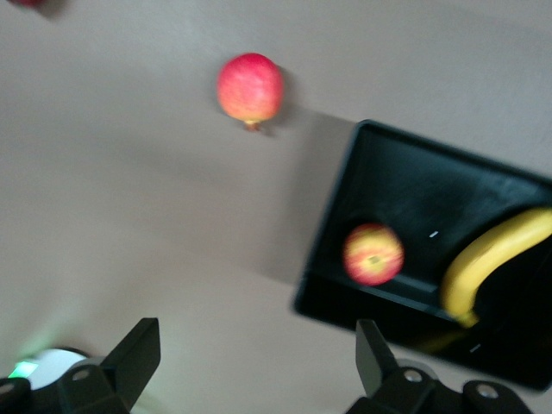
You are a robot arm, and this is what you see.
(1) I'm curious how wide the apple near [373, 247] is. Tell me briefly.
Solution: For the apple near [373, 247], the width is 7.1 cm.
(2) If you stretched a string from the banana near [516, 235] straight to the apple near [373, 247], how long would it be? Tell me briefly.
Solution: Straight-line distance, the banana near [516, 235] to the apple near [373, 247]: 18.0 cm.
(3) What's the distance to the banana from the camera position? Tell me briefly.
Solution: In camera coordinates, the banana has a depth of 40.6 cm.
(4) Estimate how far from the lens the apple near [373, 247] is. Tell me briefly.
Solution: The camera sees the apple near [373, 247] at a depth of 39.8 cm.
